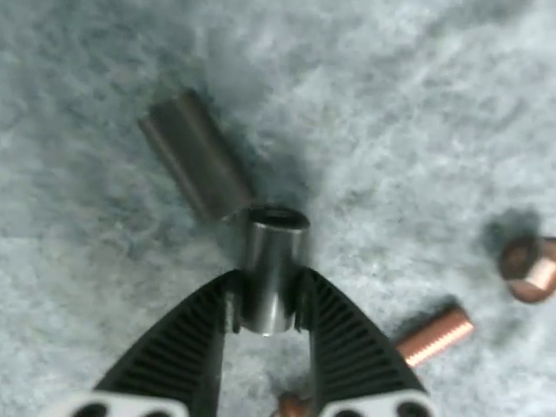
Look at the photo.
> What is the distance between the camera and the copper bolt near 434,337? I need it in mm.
121
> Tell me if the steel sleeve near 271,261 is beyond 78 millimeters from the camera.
Yes
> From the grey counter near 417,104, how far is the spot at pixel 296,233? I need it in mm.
48
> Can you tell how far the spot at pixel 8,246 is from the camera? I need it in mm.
129
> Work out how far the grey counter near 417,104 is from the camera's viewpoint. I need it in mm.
107
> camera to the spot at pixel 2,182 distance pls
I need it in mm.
122
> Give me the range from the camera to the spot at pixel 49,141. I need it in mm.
117
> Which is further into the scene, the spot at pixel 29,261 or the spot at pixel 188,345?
spot at pixel 29,261
